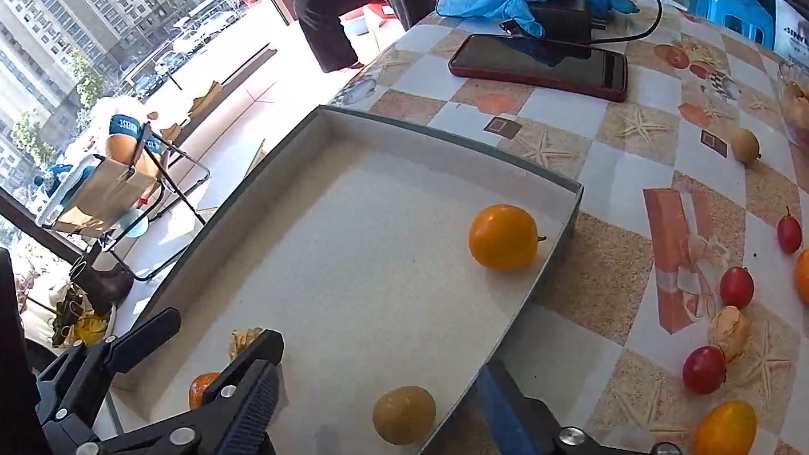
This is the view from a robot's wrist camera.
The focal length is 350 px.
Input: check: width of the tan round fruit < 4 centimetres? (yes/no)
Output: yes
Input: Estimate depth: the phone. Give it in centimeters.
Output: approx. 24.1 centimetres
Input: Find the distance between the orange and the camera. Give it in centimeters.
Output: approx. 15.8 centimetres
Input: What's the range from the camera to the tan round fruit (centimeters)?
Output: approx. 14.2 centimetres
